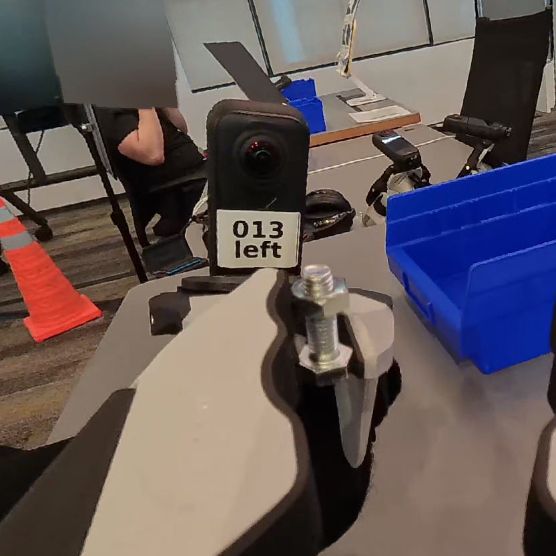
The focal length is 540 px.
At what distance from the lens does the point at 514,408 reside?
345 mm

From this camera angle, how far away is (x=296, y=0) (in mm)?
4959

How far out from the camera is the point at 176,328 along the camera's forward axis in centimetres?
19.4

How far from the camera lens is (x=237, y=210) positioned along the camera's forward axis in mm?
273

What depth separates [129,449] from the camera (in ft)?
0.283

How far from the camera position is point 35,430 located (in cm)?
213.2
